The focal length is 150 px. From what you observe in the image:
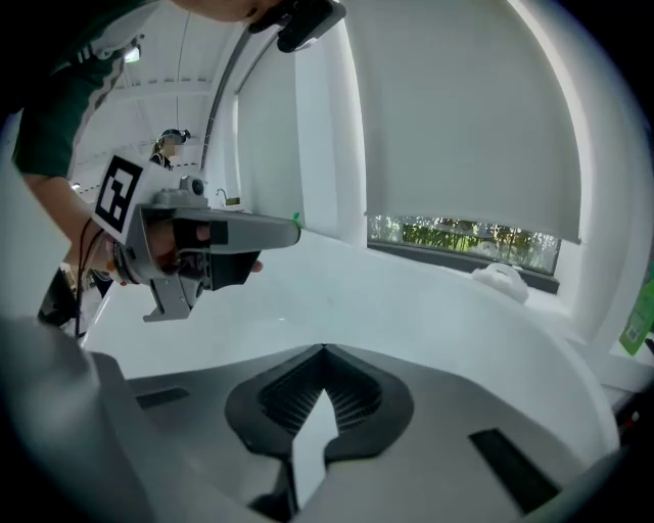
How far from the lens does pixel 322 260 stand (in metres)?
0.50

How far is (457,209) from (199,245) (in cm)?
59.9

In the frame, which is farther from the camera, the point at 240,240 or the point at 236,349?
the point at 236,349

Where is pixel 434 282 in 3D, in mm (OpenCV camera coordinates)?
(219, 37, 278)

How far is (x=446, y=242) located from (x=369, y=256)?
39.5cm

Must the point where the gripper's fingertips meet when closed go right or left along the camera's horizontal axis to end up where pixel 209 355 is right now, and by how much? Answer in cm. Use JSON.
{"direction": "left", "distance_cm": 45.2}

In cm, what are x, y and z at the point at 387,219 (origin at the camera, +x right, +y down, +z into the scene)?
(25.6, -19.1, 61.6)

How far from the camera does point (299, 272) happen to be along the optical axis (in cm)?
58.3

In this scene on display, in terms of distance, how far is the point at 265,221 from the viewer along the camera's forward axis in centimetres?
11.3

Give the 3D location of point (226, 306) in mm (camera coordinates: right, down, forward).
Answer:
(-440, 186, 596)

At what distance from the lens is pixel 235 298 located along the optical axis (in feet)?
2.04

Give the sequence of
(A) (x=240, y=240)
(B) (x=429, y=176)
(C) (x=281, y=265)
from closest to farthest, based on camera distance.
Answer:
(A) (x=240, y=240) → (B) (x=429, y=176) → (C) (x=281, y=265)

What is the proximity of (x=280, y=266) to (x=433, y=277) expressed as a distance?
0.52 m

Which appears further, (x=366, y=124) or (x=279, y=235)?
(x=366, y=124)

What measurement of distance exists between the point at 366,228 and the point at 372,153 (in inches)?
12.29

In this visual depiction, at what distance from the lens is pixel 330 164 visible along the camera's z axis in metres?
0.49

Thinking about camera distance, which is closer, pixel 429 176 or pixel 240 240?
pixel 240 240

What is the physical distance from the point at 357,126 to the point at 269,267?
26.78 inches

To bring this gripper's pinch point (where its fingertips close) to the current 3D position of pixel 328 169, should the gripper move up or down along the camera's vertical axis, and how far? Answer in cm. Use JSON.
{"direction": "up", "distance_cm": 39.4}

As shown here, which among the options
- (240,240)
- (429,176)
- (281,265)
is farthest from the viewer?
(281,265)

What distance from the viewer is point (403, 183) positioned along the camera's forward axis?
0.48m

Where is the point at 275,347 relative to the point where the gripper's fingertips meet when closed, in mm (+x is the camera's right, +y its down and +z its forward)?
(-205, 289, 467)

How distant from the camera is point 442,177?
386mm

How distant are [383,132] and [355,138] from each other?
0.11 m

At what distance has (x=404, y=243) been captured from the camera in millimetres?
636

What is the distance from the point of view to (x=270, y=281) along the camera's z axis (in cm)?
64.4

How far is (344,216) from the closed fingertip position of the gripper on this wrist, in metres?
0.53
